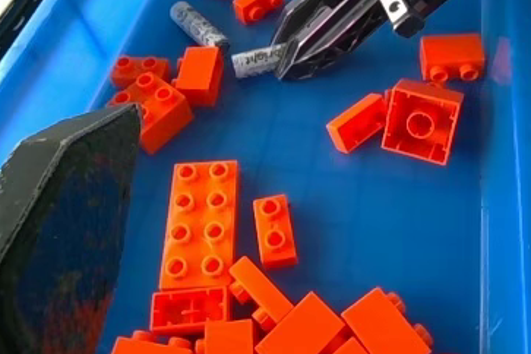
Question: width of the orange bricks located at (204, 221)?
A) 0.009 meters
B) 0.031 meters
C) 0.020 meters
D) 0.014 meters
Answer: B)

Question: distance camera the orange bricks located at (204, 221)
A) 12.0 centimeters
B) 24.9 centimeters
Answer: B)

